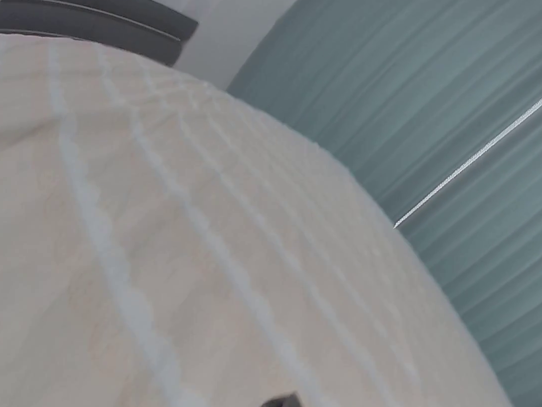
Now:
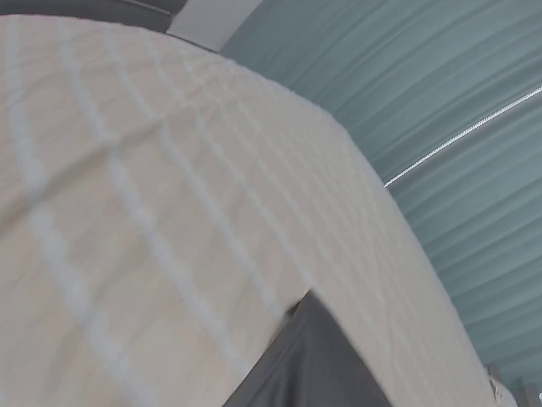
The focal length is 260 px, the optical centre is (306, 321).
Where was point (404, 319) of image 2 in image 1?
[444, 390]
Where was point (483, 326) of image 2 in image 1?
[514, 370]
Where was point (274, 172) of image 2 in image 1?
[246, 191]
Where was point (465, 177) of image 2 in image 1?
[479, 209]
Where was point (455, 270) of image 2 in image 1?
[478, 311]
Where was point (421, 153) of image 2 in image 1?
[429, 188]
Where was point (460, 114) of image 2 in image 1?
[466, 143]
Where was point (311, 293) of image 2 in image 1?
[296, 388]
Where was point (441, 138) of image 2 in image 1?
[449, 170]
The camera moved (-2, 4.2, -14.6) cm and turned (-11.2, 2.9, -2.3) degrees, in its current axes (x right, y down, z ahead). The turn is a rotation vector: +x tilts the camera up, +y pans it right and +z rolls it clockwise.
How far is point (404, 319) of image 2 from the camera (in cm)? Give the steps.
Same point in image 1: (444, 390)
Lens distortion: too large to triangulate
Depth ≈ 51.8 cm
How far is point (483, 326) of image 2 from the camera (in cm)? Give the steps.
Same point in image 1: (514, 370)
Lens distortion: too large to triangulate
Depth ≈ 141.9 cm
